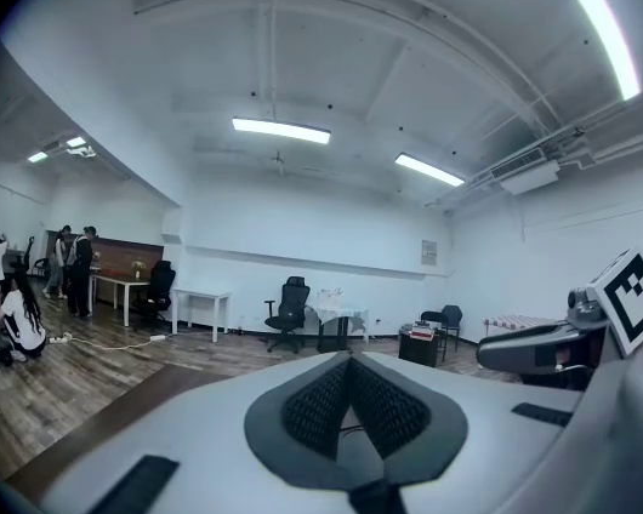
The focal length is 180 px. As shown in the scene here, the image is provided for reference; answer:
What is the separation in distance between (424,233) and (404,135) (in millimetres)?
2385

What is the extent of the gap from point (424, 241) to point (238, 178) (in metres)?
4.386

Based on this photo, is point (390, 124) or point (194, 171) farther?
point (194, 171)

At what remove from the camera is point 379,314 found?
3.736 m

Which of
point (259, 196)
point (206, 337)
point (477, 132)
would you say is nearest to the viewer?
point (477, 132)

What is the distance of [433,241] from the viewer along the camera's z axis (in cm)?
403.2

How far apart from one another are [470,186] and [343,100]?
9.760 feet

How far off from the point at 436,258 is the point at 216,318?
4.821m

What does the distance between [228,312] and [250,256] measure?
115.2 cm

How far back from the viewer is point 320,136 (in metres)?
2.160

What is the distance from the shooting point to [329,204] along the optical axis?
3747 mm

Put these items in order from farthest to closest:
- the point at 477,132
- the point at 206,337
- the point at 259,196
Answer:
1. the point at 259,196
2. the point at 206,337
3. the point at 477,132

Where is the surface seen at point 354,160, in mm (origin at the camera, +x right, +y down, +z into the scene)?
(627, -1944, 3392)

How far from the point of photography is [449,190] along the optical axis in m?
3.317

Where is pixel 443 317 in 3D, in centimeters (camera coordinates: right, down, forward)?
(204.4, 103.2, 260.3)

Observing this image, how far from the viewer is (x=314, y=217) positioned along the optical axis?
3.685 m

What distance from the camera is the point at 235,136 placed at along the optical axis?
300.2 centimetres

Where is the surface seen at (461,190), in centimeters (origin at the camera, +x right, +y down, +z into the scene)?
(297.4, -147.2, 314.8)

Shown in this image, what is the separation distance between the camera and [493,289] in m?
2.750

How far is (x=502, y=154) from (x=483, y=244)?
6.358 ft

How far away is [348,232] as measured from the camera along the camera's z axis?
375.7 centimetres

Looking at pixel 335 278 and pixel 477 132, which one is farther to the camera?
pixel 335 278

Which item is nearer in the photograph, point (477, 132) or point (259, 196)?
point (477, 132)
